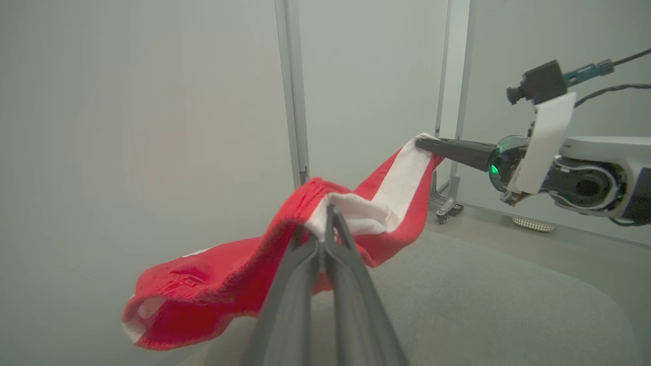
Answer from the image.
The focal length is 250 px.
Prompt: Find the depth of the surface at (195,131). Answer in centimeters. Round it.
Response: 52cm

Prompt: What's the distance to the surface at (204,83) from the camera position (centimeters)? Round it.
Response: 52cm

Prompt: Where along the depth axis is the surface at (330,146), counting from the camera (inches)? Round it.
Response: 32in

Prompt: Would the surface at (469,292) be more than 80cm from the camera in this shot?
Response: no

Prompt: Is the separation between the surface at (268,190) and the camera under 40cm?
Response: no

